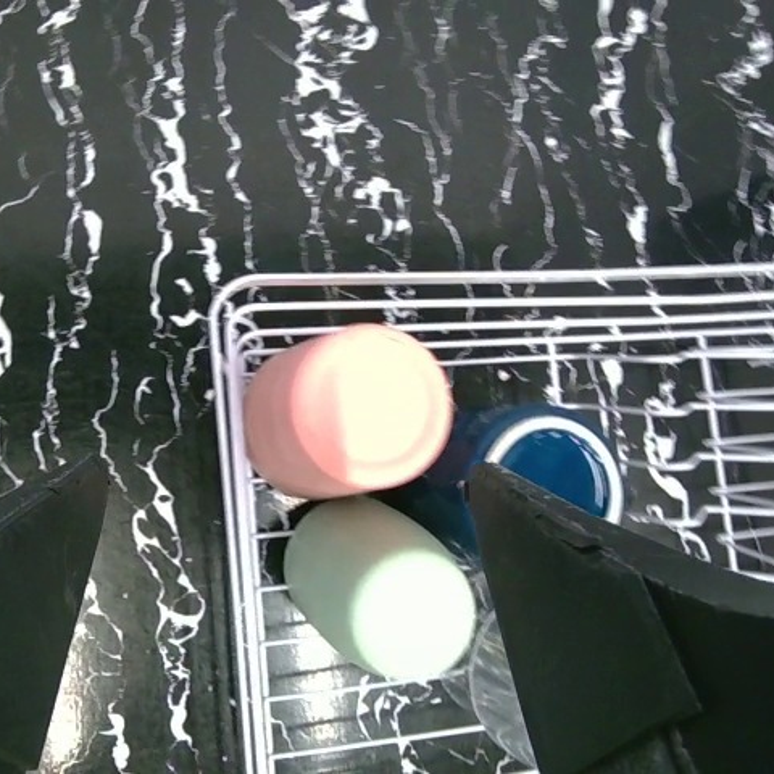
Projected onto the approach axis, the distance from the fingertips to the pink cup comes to six centimetres.
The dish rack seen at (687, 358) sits forty-three centimetres from the camera.
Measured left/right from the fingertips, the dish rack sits twenty-seven centimetres to the right.
